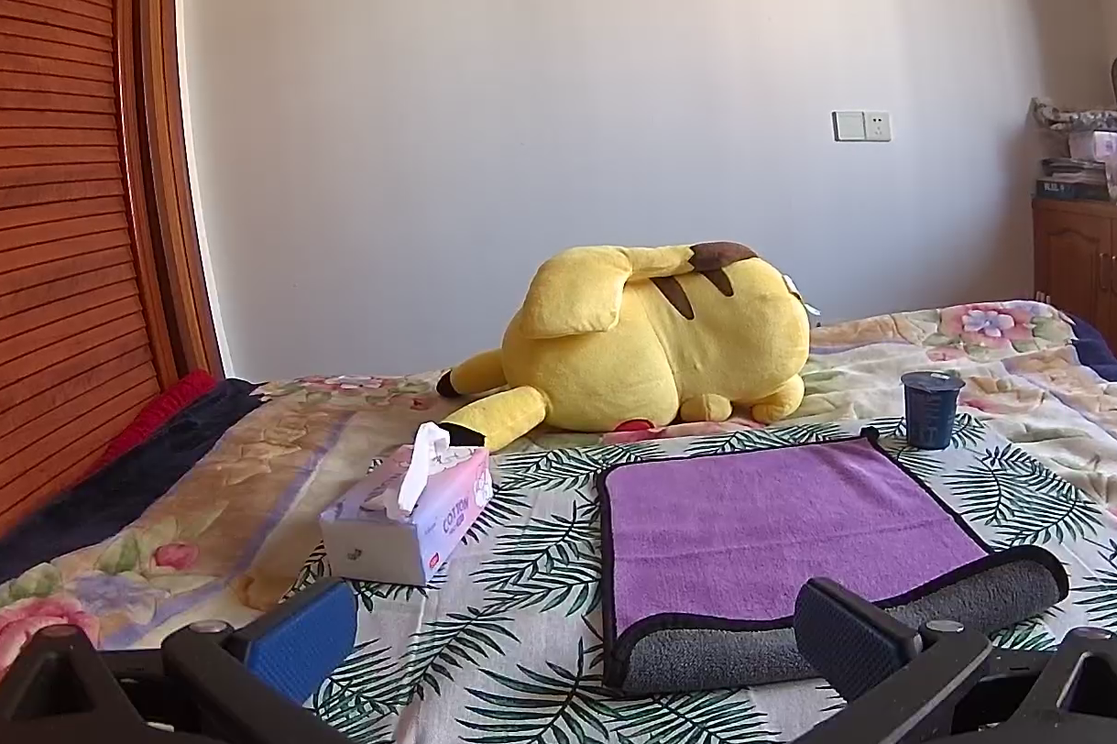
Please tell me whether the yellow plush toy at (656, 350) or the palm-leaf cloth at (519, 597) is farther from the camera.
It would be the yellow plush toy.
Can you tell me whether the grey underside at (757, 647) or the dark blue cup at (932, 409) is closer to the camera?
It's the grey underside.
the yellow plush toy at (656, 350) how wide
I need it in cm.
Approximately 21.1 centimeters.
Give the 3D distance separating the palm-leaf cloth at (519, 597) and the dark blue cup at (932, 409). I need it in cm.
They're about 43.1 centimeters apart.
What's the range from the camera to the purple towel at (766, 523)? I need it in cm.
50.9 centimeters.
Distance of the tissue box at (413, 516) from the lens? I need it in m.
Approximately 0.469 meters.
